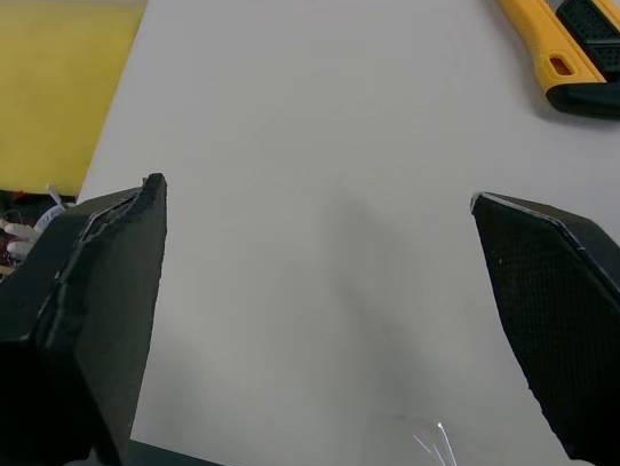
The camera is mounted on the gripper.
The distance from the camera to the spot at 296,377 is 6 inches.
Measured from the camera, the closer of the spot at 534,231 and the spot at 333,389 is the spot at 534,231.
From where the picture was taken, the spot at 207,391 is about 6 inches away.
